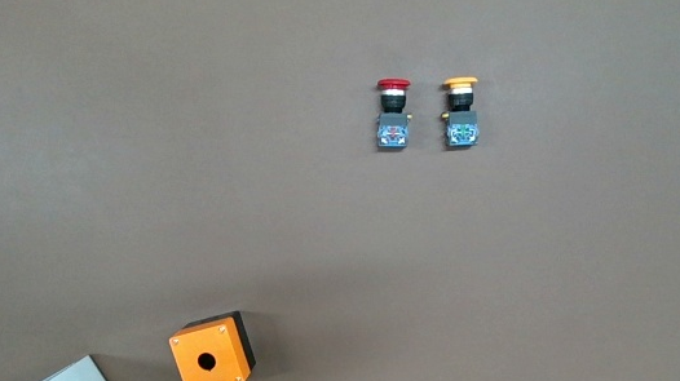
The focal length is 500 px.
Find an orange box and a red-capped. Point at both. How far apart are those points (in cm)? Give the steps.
Orange box: pixel (210, 349), depth ≈ 58.8 cm
Red-capped: pixel (388, 84), depth ≈ 57.3 cm
Gap across the image ≈ 37.2 cm
Depth gap = 58.8 − 57.3 = 1.5 cm
Straight-line distance = √(gap across the image² + depth gap²) = √(37.2² + 1.5²) = 37.2 cm
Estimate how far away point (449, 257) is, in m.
0.631
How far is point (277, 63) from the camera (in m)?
0.594
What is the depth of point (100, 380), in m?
0.644
